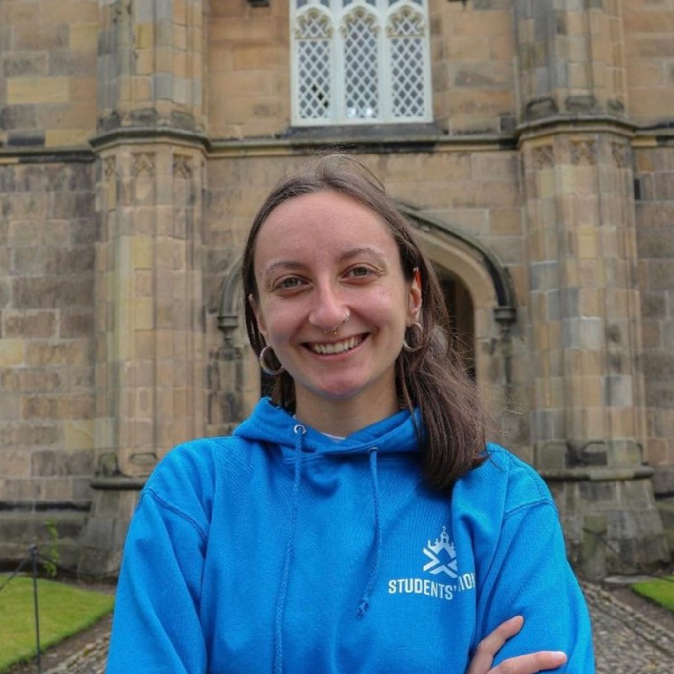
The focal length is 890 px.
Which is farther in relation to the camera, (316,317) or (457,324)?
(457,324)

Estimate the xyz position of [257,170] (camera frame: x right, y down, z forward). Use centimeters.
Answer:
(-98, -204, 1098)

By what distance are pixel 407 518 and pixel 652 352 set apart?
987cm

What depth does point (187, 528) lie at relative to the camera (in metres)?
1.56

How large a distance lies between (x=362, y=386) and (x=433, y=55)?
10407 millimetres

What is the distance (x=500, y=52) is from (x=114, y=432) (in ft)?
21.5

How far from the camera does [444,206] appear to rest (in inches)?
429

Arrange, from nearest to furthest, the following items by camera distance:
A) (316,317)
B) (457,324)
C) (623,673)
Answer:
(316,317), (623,673), (457,324)

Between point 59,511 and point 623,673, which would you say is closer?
point 623,673

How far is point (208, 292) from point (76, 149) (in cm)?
248

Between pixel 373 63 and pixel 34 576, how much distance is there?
7.63 meters

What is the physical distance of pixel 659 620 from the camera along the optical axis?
7725 millimetres

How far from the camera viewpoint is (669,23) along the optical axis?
439 inches

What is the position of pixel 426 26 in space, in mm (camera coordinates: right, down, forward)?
(1142, -3979, 11461)

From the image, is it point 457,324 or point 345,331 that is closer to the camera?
point 345,331

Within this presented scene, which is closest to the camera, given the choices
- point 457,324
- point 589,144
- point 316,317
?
point 316,317

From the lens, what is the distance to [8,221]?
11050mm

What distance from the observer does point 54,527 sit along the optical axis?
1057 centimetres

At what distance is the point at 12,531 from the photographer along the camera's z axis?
34.9ft

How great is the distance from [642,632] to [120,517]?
18.0 feet

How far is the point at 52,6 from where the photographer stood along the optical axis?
1139 centimetres

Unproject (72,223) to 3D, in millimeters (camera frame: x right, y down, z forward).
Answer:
(-3256, -1400, 11047)

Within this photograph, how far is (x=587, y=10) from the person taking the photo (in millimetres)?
10376
